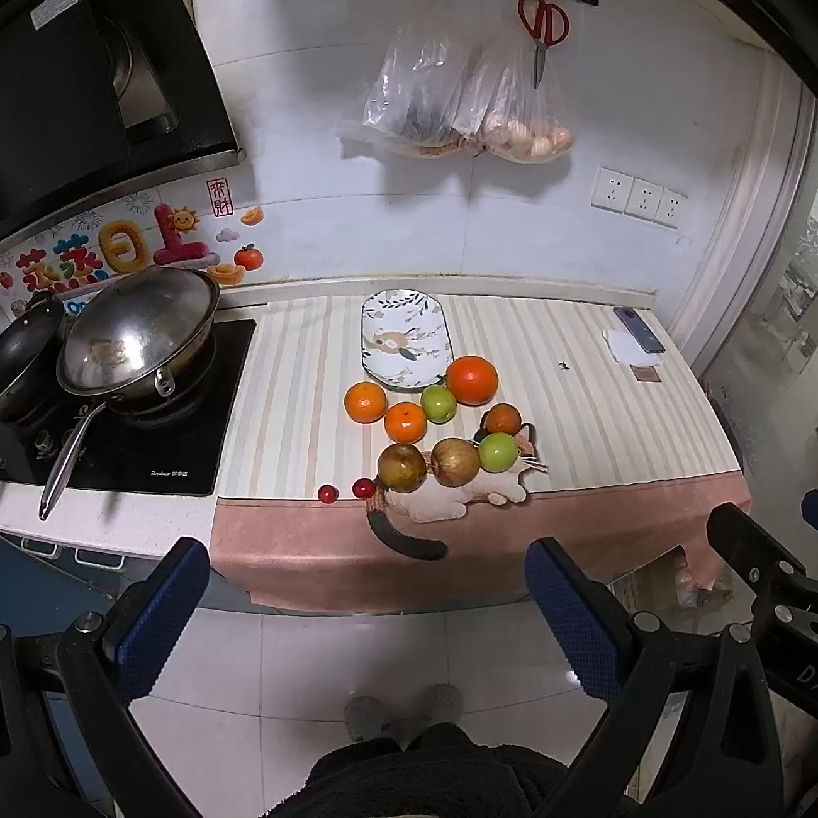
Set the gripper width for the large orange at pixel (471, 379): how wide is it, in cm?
~8.7 cm
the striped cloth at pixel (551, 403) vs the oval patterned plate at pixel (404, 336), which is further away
the oval patterned plate
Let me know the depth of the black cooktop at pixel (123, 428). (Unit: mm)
~612 mm
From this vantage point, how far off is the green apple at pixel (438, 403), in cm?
~57.1 cm
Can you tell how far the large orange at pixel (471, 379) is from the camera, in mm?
~576 mm
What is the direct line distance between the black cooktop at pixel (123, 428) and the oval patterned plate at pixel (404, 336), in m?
~0.557 m
